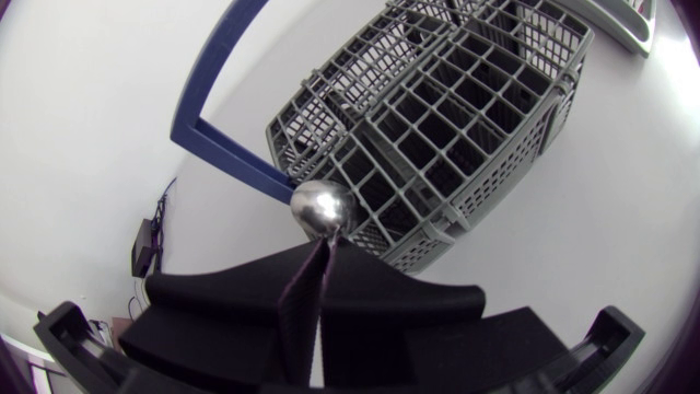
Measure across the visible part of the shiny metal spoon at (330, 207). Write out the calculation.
Actual size ≈ 3.2 cm
Opposite edges: (291, 211), (356, 206)
Apparent size = sqrt((356 - 291)^2 + (211 - 206)^2) = 65 px
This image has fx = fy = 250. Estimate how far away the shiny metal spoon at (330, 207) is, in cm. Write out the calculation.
Depth = focal length * actual size / apparent size = 250 * 3.2 / 65 = 12.3 cm
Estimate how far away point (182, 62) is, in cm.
46.3
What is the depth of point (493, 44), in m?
0.104
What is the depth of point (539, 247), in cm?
15.1
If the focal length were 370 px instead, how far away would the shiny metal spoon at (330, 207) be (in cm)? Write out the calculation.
Depth = focal length * actual size / apparent size = 370 * 3.2 / 65 = 18.2 cm
